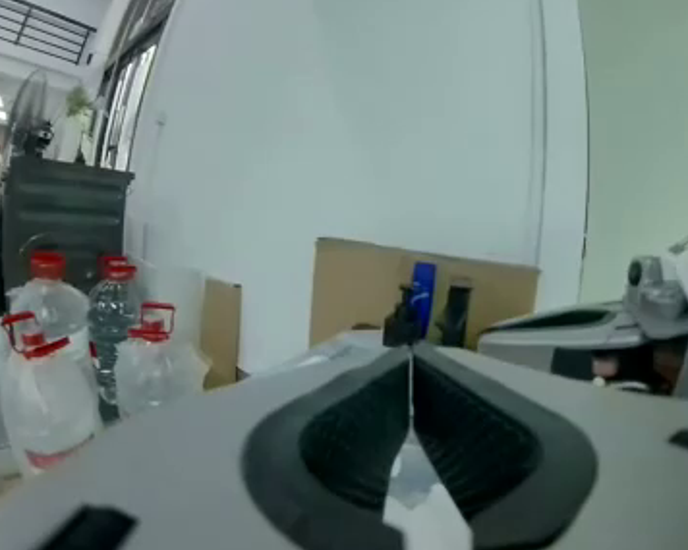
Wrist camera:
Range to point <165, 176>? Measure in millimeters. Somewhere near 1446 mm.
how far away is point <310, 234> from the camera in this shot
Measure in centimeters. Looks like 89 cm.
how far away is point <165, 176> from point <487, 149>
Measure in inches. About 62 in, straight-line.
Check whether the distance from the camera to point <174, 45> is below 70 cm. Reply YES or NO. NO
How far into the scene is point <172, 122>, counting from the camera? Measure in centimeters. 140 cm from the camera.
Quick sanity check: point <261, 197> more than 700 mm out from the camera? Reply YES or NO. YES
